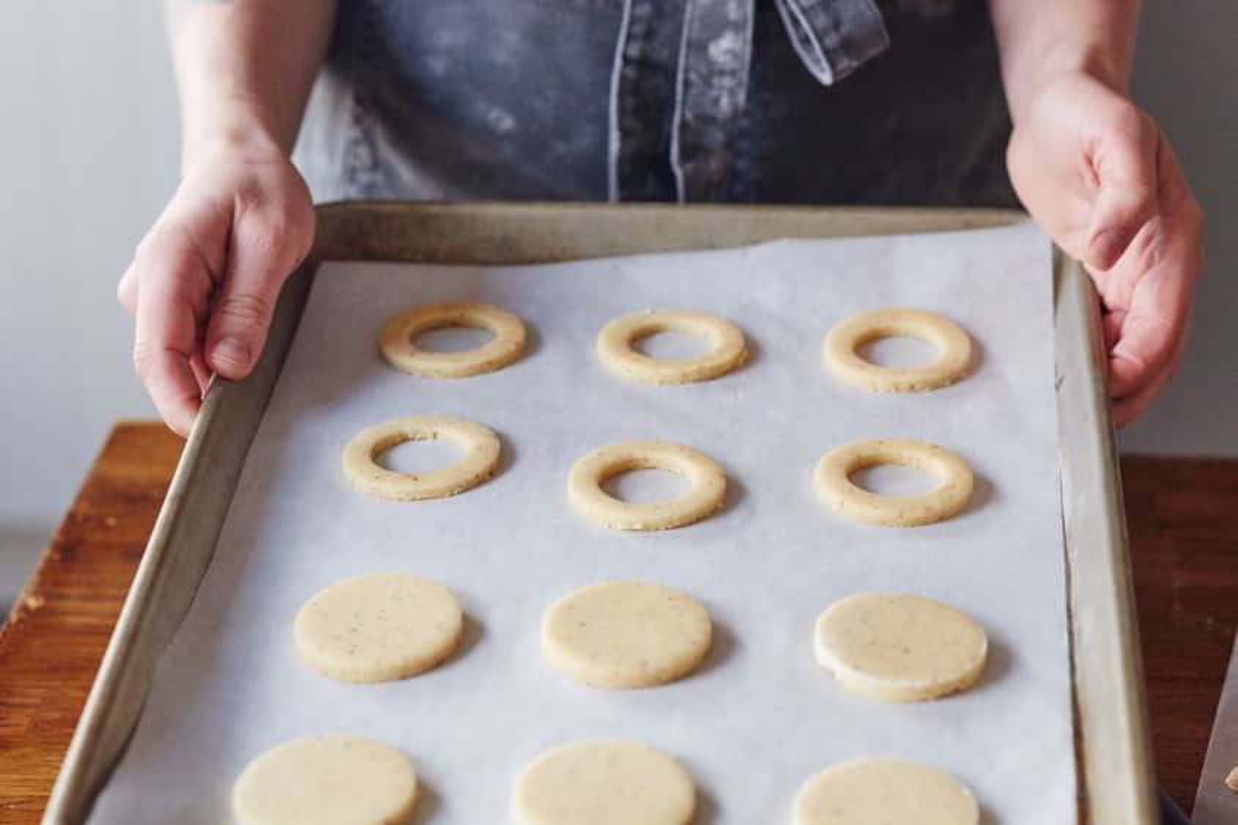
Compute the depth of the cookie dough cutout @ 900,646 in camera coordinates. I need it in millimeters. 799 millimeters
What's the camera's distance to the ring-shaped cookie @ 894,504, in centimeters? 86.4 centimeters
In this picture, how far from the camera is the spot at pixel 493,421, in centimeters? 93.0 centimeters
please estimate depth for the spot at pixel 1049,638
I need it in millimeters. 806 millimeters
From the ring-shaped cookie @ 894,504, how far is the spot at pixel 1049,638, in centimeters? 8.5 centimeters
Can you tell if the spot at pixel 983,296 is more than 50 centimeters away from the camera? yes
